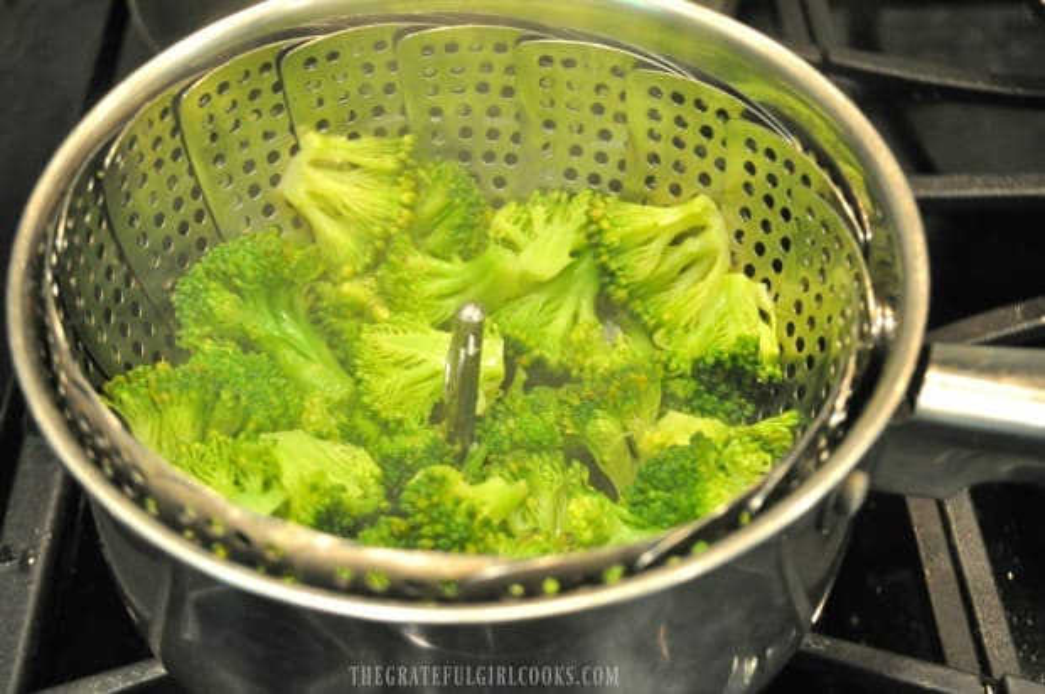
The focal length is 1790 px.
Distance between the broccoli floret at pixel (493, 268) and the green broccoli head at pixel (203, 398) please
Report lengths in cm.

Roughly 7.5 cm

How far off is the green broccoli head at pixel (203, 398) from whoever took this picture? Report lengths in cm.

Roughly 37.4 cm

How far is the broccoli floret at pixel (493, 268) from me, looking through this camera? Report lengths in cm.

Roughly 40.9 cm

